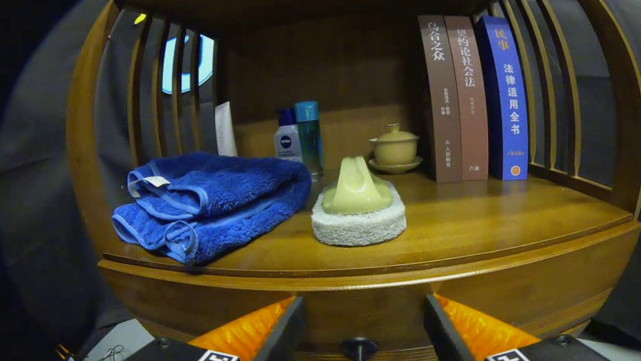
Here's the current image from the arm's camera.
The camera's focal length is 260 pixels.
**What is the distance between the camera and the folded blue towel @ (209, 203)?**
18.6 cm

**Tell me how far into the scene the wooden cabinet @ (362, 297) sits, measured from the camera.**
12.5 cm

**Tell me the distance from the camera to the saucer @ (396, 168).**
36.5 cm

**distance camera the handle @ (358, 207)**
17.5 cm

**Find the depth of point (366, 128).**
46.1 cm

